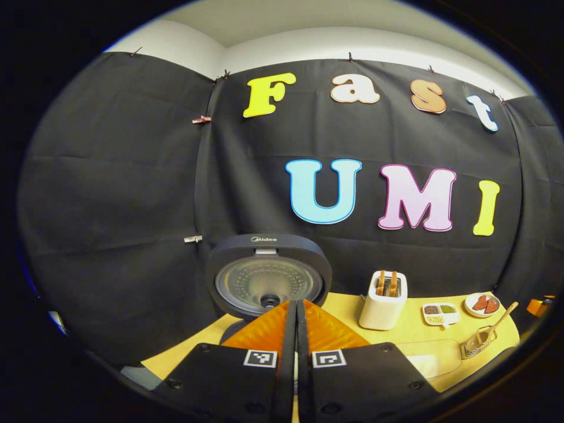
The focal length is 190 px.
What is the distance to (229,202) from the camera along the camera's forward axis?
3.164 ft

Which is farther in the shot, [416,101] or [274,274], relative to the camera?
[416,101]

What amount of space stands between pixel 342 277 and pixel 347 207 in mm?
366

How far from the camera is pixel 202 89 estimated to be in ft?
2.906

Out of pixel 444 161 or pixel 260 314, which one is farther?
pixel 444 161

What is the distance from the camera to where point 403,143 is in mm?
641

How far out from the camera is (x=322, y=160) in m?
0.794

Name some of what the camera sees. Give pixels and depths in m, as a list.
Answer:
- dark round rice cooker (268, 276): 0.326 m

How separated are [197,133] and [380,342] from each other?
1.377 m

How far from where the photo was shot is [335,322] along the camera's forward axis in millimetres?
101

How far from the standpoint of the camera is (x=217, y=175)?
3.196ft

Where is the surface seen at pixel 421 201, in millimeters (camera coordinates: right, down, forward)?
(589, -52, 636)

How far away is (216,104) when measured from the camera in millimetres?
983

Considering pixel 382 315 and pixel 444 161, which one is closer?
pixel 382 315

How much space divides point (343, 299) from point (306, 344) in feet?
2.416

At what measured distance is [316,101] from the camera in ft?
2.547

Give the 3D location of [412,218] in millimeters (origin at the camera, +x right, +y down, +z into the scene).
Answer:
(554, 34, 659)

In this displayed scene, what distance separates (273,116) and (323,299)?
946 mm
